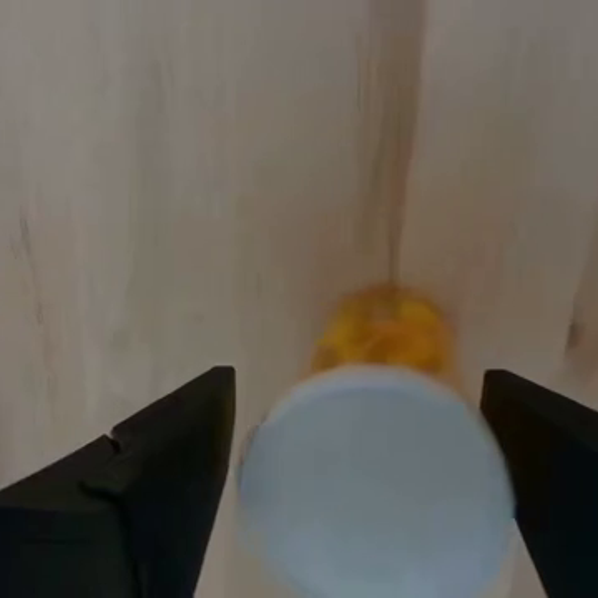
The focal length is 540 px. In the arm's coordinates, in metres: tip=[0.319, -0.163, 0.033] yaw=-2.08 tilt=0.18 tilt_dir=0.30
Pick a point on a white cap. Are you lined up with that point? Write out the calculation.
White cap: pixel (377, 497)
Where the gripper would land: (367, 399)
Error right in the image ≈ 0.003 m
Error up in the image ≈ -0.004 m
Image right, in the arm's axes = (cos(yaw), sin(yaw)) = (cos(-2.08), sin(-2.08)) = (-0.487, -0.873)
Image up, in the arm's axes = (-sin(yaw), cos(yaw)) = (0.873, -0.487)
Move = error right × image right + error up × image up = 0.003 × (-0.487, -0.873) + (-0.004) × (0.873, -0.487) = (-0.005, -0.001) m
Target = tip + move = (0.319, -0.163) + (-0.005, -0.001) = (0.314, -0.164) m
Distance to move = √((-0.005)² + (-0.001)²) = 0.005 m
Lined up (within 0.02 m)? 0.005 < 0.02, so yes
